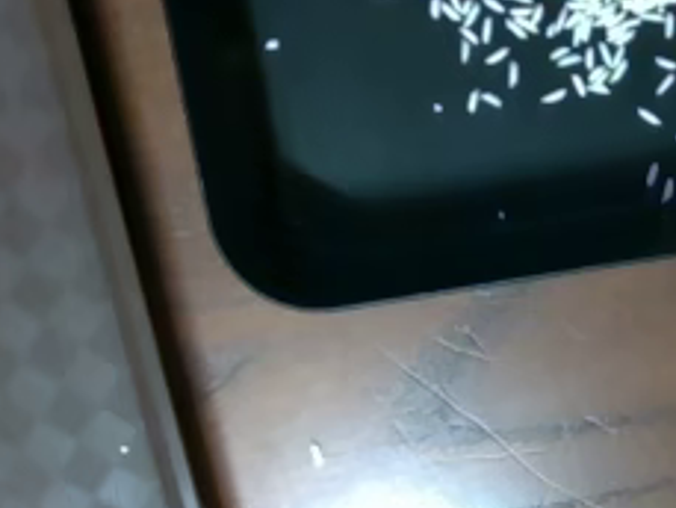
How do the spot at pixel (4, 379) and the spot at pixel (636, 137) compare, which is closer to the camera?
spot at pixel (636, 137)
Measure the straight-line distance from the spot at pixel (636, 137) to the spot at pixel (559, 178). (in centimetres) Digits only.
2.4
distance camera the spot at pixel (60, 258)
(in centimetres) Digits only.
28.5
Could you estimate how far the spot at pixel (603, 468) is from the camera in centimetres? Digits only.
26.8
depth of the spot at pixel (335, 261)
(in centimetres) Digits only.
26.8
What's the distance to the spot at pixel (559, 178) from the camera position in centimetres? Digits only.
25.8
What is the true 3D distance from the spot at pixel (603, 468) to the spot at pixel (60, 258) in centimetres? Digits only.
16.4
